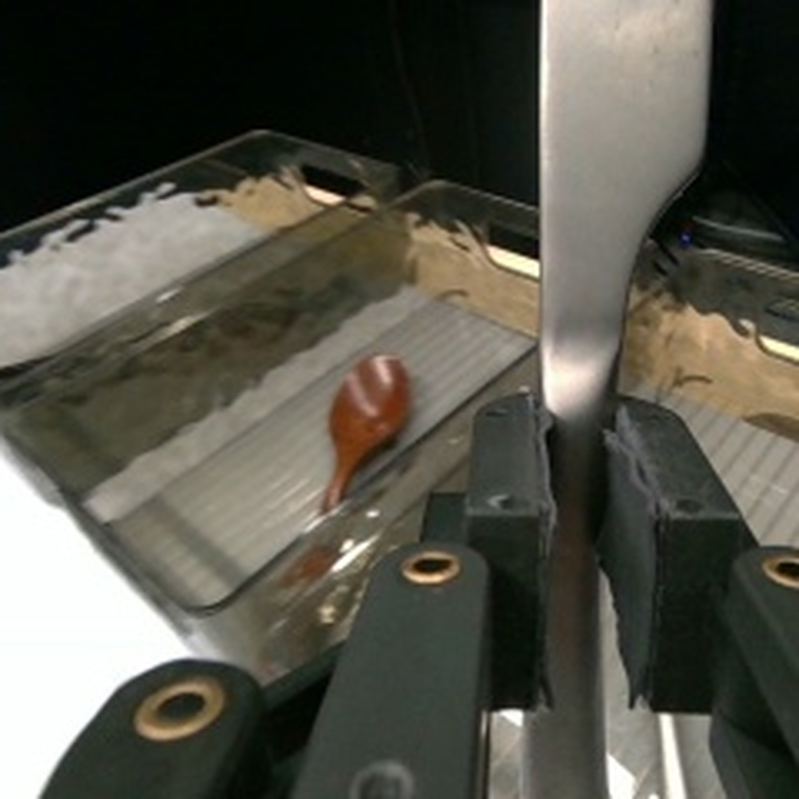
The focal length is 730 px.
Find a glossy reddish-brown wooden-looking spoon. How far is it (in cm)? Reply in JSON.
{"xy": [367, 414], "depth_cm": 36.2}
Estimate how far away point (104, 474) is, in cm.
35.4
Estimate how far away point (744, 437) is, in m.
0.349
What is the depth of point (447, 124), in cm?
150.0
